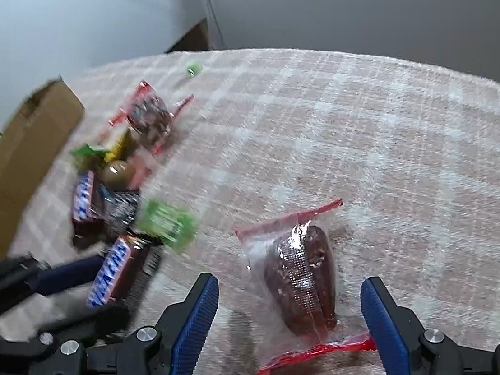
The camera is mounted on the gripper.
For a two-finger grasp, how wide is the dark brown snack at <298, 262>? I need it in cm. 2.9 centimetres.
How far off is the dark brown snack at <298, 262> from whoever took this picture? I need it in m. 0.116 metres.
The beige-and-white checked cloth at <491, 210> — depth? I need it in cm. 13.1 centimetres.
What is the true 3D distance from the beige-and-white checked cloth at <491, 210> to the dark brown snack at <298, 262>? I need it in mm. 118 millimetres.
